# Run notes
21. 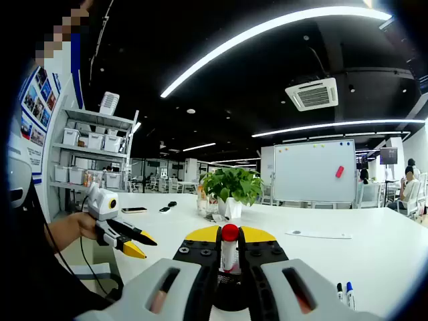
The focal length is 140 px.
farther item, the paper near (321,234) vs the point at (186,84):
The point at (186,84).
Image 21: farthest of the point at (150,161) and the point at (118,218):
The point at (150,161).
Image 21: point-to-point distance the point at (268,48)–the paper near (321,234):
7.4 ft.
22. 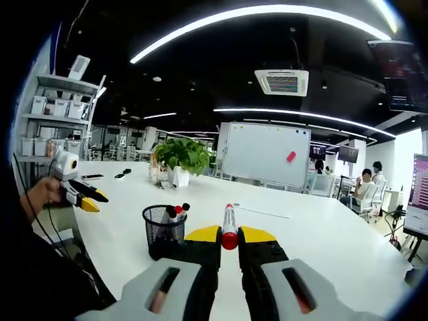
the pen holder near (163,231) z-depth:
0.7 ft.
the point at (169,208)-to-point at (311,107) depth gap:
9.4 ft.
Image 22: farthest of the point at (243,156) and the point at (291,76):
The point at (291,76).
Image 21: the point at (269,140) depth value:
16.3 ft.
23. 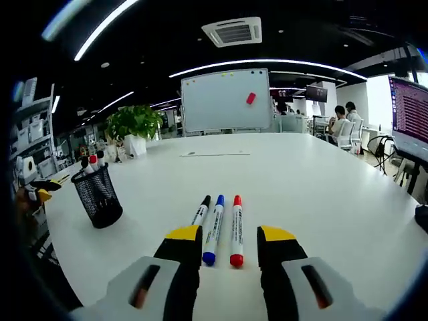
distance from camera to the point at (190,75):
12.8 ft.
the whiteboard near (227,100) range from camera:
4.2 ft.
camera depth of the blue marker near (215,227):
0.6 ft.
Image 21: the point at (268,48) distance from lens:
4.9 ft.
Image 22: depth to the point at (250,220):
1.6 ft.
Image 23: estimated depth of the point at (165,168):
1.4 ft.
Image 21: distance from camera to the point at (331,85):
5.1 ft.
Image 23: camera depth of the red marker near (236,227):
0.5 ft.
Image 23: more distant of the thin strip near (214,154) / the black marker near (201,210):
The thin strip.
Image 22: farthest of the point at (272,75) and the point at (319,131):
The point at (319,131).
